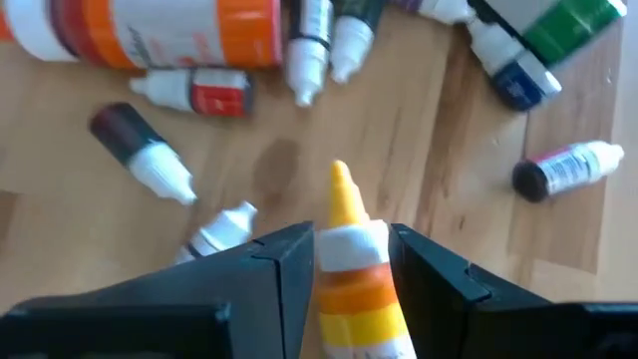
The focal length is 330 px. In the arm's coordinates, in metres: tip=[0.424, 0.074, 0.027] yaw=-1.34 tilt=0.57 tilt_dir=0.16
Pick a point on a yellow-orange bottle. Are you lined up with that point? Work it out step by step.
Yellow-orange bottle: at (348, 274)
Where the gripper would land: (355, 234)
Gap right in the image: about -0.002 m
Gap up in the image: about -0.013 m
Image right, in the arm's axes = (cos(yaw), sin(yaw)) = (cos(-1.34), sin(-1.34)) = (0.229, -0.973)
Image up, in the arm's axes = (-sin(yaw), cos(yaw)) = (0.973, 0.229)
Move = gap right * image right + gap up * image up = -0.002 * (0.229, -0.973) + (-0.013) * (0.973, 0.229) = (-0.013, -0.001) m
Target = tip + move = (0.424, 0.074) + (-0.013, -0.001) = (0.411, 0.073) m
Distance to move = sqrt((-0.013)^2 + (-0.001)^2) = 0.013 m
Lined up (within 0.02 m)? 0.013 < 0.02, so yes
